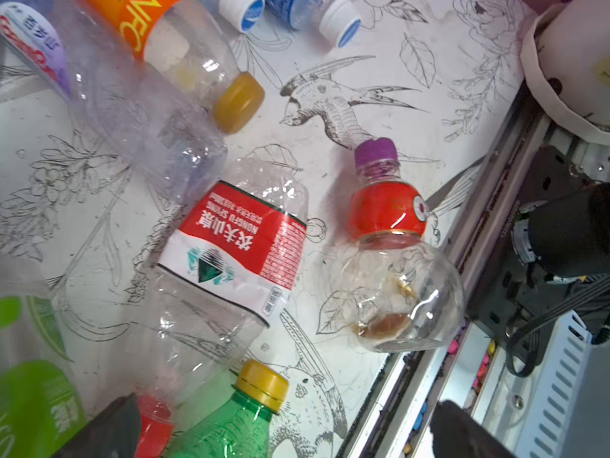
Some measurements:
[request] Would you say the green-tinted bottle near (211, 456) lies more than 0.07 meters from where the camera is? Yes or no?
[reply] yes
[request] whats closer to the camera the red-labelled bottle near (240, 246) or the flower-printed table near (391, 76)
[reply] the red-labelled bottle
[request] What's the distance between the red-labelled bottle near (240, 246) and the green-tinted bottle near (211, 456), in m?
[reply] 0.106 meters
